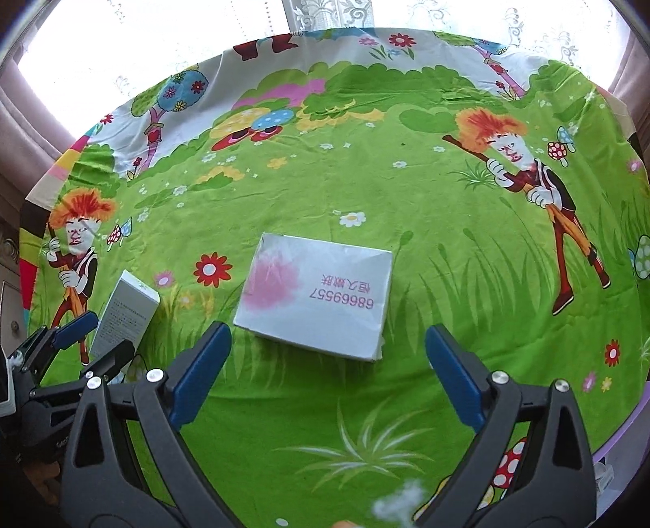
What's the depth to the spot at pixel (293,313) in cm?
13.8 cm.
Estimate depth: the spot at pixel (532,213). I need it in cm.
17.7 cm.
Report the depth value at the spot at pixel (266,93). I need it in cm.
31.3 cm.
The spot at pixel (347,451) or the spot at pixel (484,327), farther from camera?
The spot at pixel (484,327).
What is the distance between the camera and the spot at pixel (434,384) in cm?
13.8 cm.
